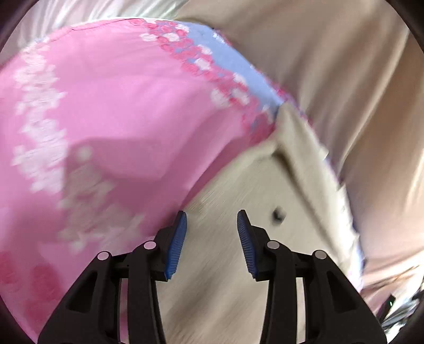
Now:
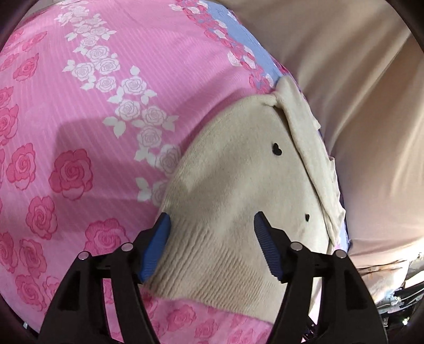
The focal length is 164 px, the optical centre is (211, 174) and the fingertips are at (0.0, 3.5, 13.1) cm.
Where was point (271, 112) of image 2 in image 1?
[270, 164]
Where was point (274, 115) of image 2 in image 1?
[273, 167]
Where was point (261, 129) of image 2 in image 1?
[258, 196]
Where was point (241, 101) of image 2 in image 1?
[229, 166]
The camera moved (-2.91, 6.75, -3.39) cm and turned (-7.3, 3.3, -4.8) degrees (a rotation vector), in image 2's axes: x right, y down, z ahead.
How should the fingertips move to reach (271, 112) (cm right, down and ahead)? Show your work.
In image 1: (270, 164)
Lens distortion: too large to triangulate
Estimated depth ≈ 23.7 cm
Right of the camera ≈ 9.6 cm
Down from the camera ≈ -9.9 cm
From the fingertips = (right, down, depth) - fingertips = (9.6, -9.9, 23.7) - (0.0, 3.5, 13.1) = (9.6, -13.4, 10.6) cm
Between the fingers? no
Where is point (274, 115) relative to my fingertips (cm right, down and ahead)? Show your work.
In image 1: (273, 167)
Lens distortion: too large to triangulate
Estimated depth ≈ 23.9 cm
Right of the camera ≈ 10.0 cm
Down from the camera ≈ -9.5 cm
From the fingertips = (right, down, depth) - fingertips = (10.0, -9.5, 23.9) - (0.0, 3.5, 13.1) = (10.0, -13.0, 10.8) cm
Between the fingers? no
